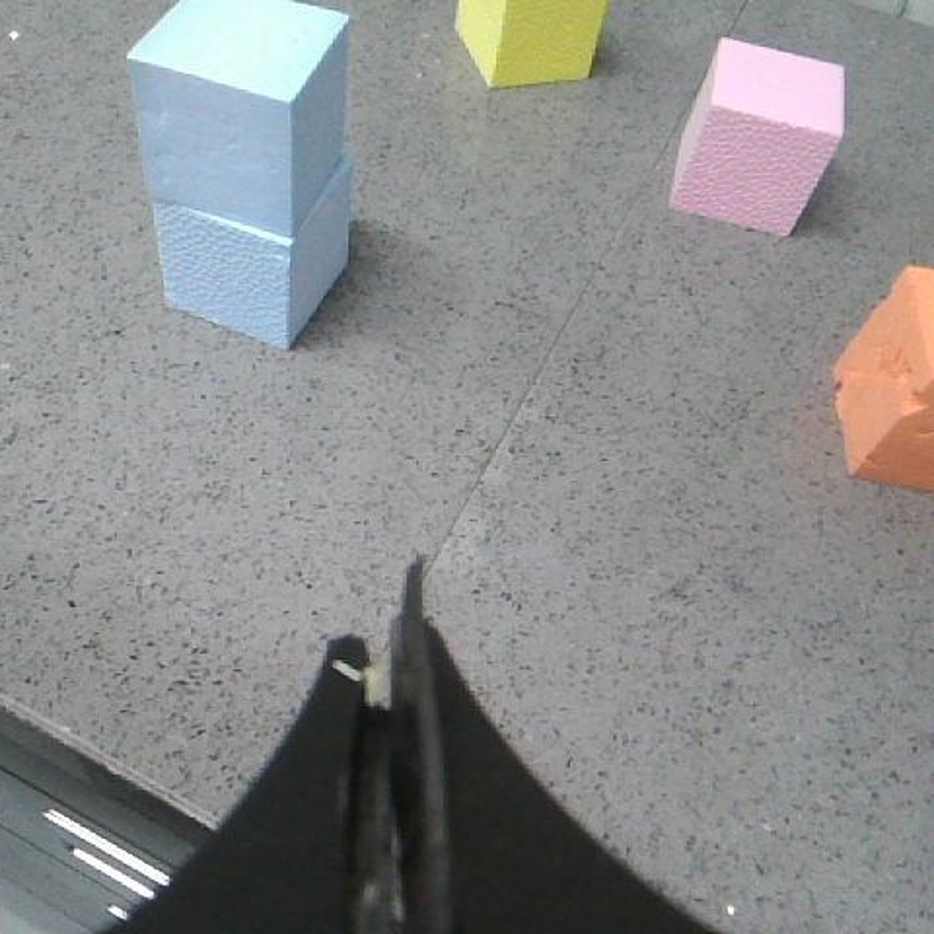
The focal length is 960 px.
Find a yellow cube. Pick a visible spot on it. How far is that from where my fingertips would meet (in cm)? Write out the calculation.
Where the fingertips would meet: at (394, 707), depth: about 11.7 cm
Yellow cube: at (520, 39), depth: about 51.7 cm
Forward = object depth - fingertip depth = 51.7 - 11.7 = 40.0 cm
Right of the fingertips: about 7.8 cm
Down from the fingertips: about -24.9 cm
Total distance = sqrt(forward^2 + right^2 + down^2) = sqrt(40.0^2 + 7.8^2 + (-24.9)^2) = 47.8 cm
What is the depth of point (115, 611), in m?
0.328
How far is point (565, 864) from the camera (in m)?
0.069
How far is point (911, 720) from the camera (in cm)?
32.7
